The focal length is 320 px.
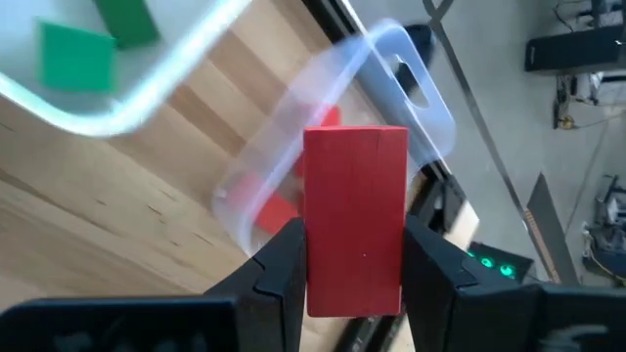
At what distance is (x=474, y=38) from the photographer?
2.238 meters

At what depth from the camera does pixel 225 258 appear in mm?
264

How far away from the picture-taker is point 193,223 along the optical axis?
24.2cm

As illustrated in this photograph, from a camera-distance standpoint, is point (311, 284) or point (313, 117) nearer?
point (311, 284)

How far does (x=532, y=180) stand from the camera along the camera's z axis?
325.7cm

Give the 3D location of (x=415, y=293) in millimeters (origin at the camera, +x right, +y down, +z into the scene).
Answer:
(24, 30, 81)

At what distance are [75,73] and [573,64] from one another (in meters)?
3.332

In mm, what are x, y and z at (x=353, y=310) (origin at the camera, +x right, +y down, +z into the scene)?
(11, 41, 97)

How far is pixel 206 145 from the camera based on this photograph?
24.1cm

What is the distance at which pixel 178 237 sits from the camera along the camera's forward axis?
0.237m

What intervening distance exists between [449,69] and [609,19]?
157.8 centimetres

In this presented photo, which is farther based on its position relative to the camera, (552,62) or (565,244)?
(565,244)

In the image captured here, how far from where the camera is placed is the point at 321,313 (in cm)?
9.7

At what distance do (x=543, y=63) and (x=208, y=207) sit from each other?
3.476 meters

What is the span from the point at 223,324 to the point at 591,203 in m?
4.739

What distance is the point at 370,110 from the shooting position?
0.342 m

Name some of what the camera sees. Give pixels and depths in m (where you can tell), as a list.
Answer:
- red block (354, 220): 0.093 m
- clear bin (292, 167)

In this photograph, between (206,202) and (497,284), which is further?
(206,202)
